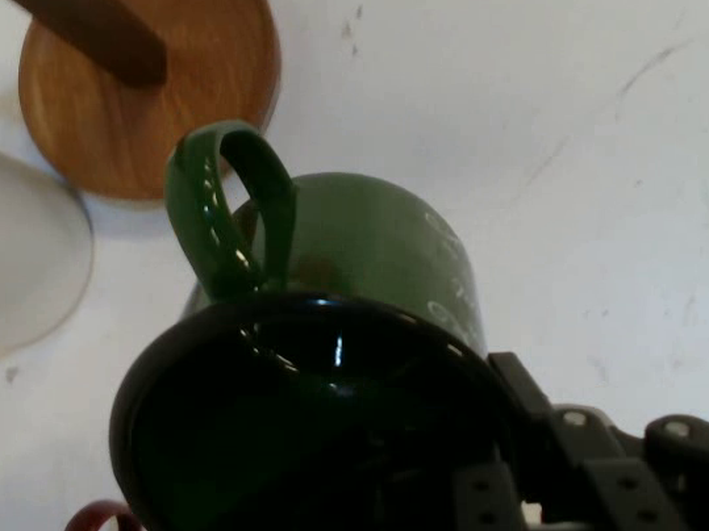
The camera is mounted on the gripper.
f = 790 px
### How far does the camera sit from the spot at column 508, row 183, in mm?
Around 383 mm.

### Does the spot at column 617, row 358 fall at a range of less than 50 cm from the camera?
Yes.

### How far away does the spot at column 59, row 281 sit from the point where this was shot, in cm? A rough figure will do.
Around 40 cm.

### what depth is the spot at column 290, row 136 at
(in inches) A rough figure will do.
Around 16 in.

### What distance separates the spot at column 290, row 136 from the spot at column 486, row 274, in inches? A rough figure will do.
Around 5 in.

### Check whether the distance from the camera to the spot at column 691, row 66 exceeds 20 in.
No.

